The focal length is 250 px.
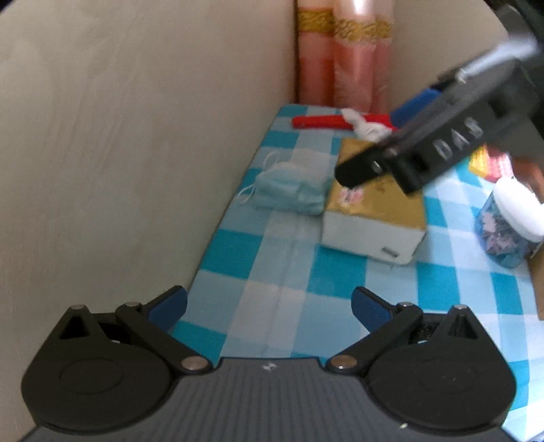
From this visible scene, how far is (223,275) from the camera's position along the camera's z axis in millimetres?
243

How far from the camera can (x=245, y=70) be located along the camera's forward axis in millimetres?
273

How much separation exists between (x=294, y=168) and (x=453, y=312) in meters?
0.237

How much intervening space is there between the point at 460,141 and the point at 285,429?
0.322 ft

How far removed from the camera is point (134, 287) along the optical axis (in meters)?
0.154

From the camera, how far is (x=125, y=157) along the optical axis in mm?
128

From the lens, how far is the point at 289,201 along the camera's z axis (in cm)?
27.7

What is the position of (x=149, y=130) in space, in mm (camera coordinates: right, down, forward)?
(-78, -64, 144)

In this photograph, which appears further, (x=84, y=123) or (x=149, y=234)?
(x=149, y=234)

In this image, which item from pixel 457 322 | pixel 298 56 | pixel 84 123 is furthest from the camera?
pixel 298 56

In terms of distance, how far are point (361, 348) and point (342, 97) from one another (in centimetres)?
58.4

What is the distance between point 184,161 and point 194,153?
1.7 cm

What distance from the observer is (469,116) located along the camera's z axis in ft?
0.204

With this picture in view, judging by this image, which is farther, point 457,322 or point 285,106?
point 285,106

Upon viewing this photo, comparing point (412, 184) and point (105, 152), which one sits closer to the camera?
point (412, 184)

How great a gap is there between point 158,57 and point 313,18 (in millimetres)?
510

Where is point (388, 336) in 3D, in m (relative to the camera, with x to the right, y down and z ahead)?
(0.037, 0.033, 0.067)

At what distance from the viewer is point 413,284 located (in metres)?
0.221

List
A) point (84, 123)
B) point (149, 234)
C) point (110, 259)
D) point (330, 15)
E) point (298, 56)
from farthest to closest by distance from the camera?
point (298, 56) → point (330, 15) → point (149, 234) → point (110, 259) → point (84, 123)

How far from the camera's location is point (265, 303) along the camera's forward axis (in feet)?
0.730

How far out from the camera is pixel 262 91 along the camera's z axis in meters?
0.352

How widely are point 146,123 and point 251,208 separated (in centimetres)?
17.7

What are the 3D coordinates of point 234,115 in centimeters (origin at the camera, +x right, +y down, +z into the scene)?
(-4.1, -13.3, 27.5)
